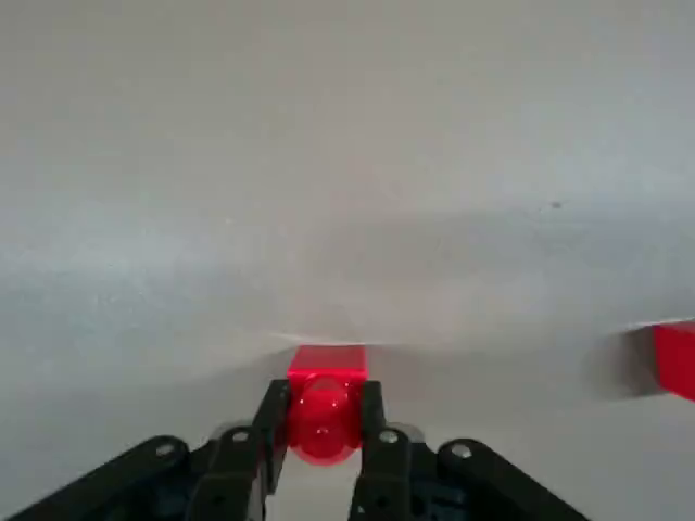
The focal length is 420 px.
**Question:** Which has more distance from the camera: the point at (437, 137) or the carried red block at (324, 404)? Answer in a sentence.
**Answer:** Of the carried red block at (324, 404) and the point at (437, 137), the more distant from the viewpoint is the point at (437, 137).

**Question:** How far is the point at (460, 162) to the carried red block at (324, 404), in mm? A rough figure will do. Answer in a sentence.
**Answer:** The carried red block at (324, 404) lies at a distance from the point at (460, 162) of about 123 millimetres.

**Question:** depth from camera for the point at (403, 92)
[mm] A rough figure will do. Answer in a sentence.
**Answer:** The distance from the camera to the point at (403, 92) is 193 millimetres.

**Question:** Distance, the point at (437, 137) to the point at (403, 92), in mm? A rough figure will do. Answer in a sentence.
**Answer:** The vector from the point at (437, 137) to the point at (403, 92) has a length of 26 millimetres.

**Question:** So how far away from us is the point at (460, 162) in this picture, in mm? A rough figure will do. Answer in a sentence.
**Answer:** From where the picture was taken, the point at (460, 162) is about 193 millimetres away.

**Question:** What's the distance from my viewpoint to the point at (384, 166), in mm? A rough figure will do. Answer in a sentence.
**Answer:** The point at (384, 166) appears at a camera distance of 193 millimetres.

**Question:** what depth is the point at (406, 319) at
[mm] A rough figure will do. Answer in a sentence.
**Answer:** The camera sees the point at (406, 319) at a depth of 194 millimetres.

